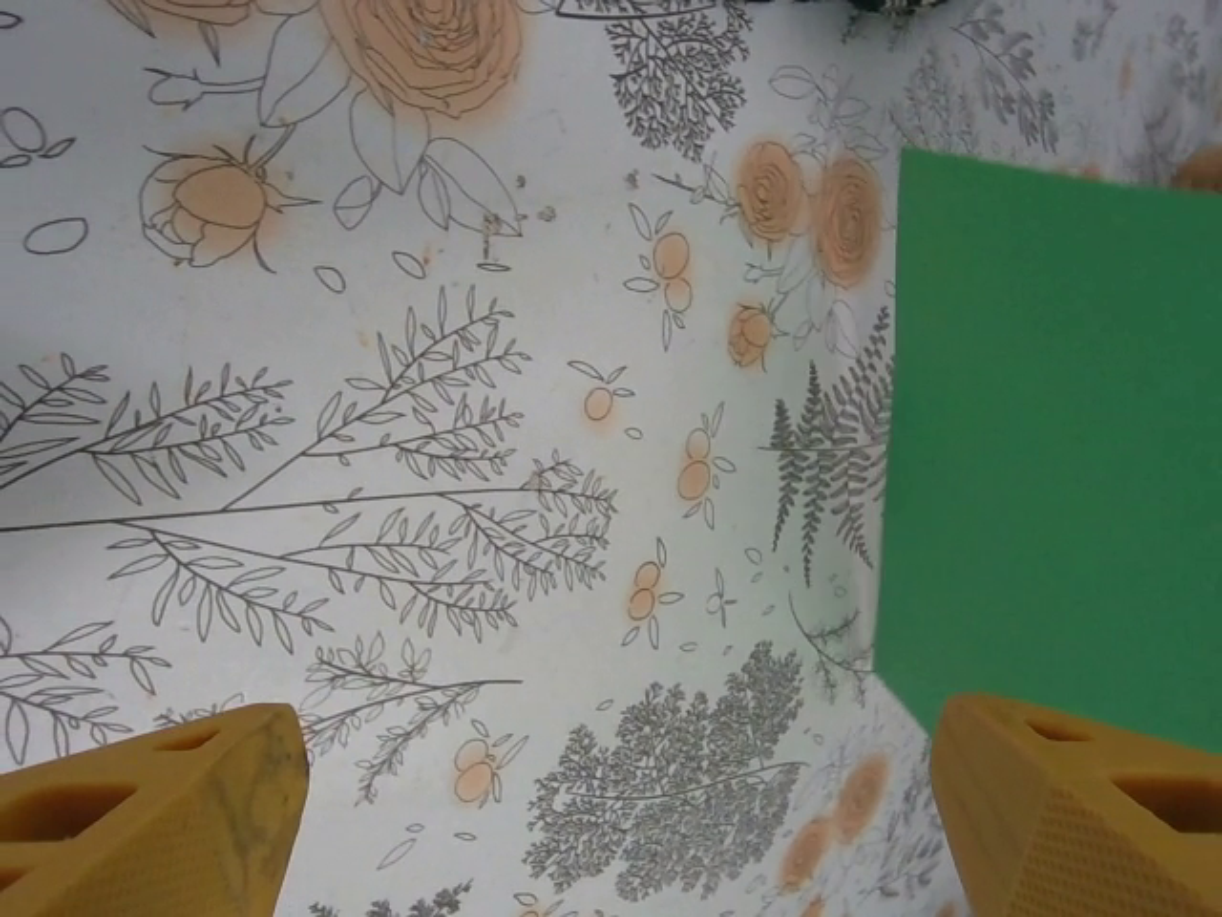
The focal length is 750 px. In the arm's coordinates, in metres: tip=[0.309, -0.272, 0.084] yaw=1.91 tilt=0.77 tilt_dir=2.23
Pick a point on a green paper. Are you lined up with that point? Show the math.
Green paper: pixel (1054, 524)
Going straight down, the gripper lands at: (362, 578)
Error right in the picture ≈ 0.172 m
Error up in the picture ≈ -0.013 m, after correcting for the viewing angle (in raw pixels, the point is above the landing spot)
Picture right, in the arm's axes = (cos(yaw), sin(yaw)) = (cos(1.91), sin(1.91)) = (-0.333, 0.943)
Picture up, in the arm's axes = (-sin(yaw), cos(yaw)) = (-0.943, -0.333)
Move = error right × picture right + error up × picture up = 0.172 × (-0.333, 0.943) + (-0.013) × (-0.943, -0.333) = (-0.045, 0.167) m
Target = tip + move = (0.309, -0.272) + (-0.045, 0.167) = (0.264, -0.105) m
Distance to move = √((-0.045)² + 0.167²) = 0.173 m
Lined up (within 0.02 m)? 0.173 ≥ 0.02, so no
